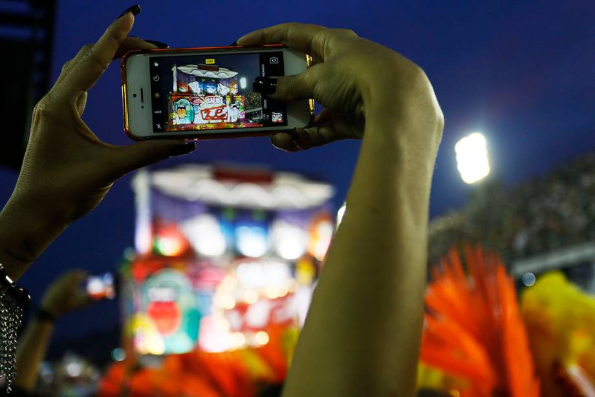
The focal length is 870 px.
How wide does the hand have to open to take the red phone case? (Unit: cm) about 6.0 cm
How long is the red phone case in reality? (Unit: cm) about 12.6 cm
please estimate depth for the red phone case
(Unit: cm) about 57.3 cm
